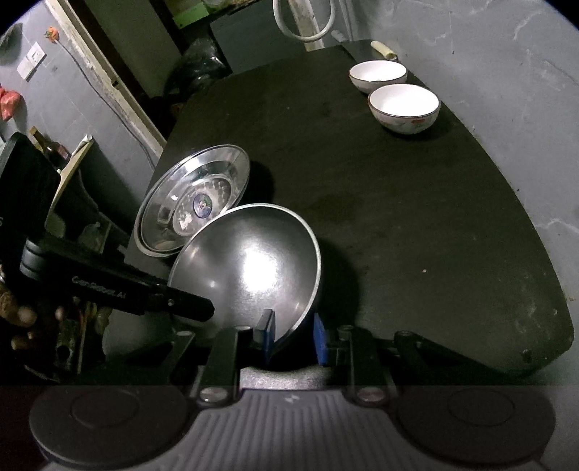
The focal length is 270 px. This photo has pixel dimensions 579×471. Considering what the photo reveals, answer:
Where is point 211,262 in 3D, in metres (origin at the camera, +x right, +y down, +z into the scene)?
(-0.066, 0.011, 0.206)

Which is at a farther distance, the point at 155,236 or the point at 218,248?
the point at 155,236

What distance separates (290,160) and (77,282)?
0.876 feet

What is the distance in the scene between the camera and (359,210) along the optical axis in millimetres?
250

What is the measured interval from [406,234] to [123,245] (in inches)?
56.89

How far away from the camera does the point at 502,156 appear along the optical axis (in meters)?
0.213

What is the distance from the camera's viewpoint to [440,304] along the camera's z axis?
0.183 metres

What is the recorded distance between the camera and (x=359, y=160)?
11.17 inches

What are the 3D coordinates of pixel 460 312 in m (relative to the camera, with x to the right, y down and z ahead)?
(0.127, 0.049, 0.174)

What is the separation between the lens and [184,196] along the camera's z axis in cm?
33.4

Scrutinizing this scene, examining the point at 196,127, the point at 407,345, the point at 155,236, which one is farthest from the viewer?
the point at 196,127

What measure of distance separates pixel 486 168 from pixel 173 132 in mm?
562

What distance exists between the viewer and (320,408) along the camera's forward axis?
50 millimetres

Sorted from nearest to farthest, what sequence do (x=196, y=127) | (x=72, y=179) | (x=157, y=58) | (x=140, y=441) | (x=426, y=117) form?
(x=140, y=441), (x=426, y=117), (x=196, y=127), (x=72, y=179), (x=157, y=58)

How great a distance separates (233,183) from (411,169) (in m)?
0.200

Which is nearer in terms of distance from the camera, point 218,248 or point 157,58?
point 218,248

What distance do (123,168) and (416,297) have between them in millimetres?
1275

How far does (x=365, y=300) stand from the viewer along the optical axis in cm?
20.4

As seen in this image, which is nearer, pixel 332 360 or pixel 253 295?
pixel 332 360

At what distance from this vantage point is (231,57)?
1.003m

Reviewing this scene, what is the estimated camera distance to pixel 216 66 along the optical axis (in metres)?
1.444

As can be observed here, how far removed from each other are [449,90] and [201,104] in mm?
510

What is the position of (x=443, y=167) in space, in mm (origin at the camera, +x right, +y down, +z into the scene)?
(159, -86, 245)
